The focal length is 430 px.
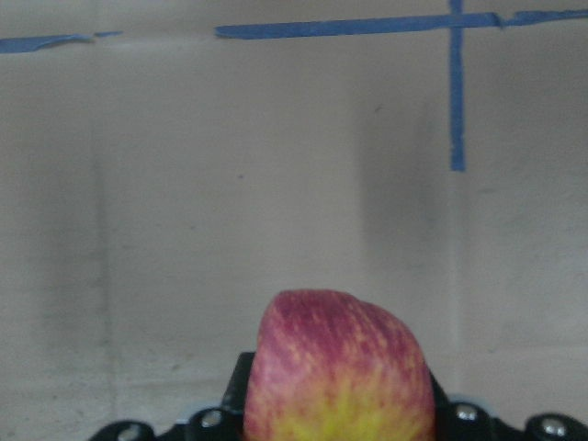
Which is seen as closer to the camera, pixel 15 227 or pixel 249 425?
pixel 249 425

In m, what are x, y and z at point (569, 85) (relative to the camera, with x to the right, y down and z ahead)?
(0.193, -0.095, 0.300)

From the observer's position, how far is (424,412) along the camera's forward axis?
0.108 metres

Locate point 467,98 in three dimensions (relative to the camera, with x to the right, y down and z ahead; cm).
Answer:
(12.0, -8.5, 29.9)

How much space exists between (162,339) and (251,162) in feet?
0.460

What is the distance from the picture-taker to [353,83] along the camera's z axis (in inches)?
11.65

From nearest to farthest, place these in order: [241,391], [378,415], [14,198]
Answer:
[378,415] → [241,391] → [14,198]

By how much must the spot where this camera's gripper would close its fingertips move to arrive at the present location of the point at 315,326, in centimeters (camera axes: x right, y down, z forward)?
(-0.7, -3.0, -4.7)

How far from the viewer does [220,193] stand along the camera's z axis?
0.977ft

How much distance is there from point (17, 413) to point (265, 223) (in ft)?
0.732

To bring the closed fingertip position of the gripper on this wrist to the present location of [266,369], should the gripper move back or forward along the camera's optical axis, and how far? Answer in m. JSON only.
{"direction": "back", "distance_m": 0.049}

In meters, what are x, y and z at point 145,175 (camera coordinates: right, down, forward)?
(-0.104, -0.031, 0.295)

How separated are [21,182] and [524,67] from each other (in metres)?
0.358

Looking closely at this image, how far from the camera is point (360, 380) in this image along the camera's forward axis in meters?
0.102

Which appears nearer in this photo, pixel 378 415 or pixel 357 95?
pixel 378 415

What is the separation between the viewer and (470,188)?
303 millimetres

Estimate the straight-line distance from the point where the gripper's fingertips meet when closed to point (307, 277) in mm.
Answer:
144

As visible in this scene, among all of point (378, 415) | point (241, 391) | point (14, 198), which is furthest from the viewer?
point (14, 198)

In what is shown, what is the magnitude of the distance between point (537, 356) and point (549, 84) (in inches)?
7.70

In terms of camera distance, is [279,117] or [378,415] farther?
[279,117]

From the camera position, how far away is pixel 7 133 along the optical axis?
11.45 inches

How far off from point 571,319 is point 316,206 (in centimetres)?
20.4

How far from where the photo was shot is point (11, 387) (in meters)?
0.301

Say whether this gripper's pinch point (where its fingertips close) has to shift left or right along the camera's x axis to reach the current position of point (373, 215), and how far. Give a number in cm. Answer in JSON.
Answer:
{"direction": "right", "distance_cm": 4.3}

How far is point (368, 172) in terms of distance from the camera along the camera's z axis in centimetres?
30.0

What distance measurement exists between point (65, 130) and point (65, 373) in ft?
0.560

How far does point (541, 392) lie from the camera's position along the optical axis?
313 mm
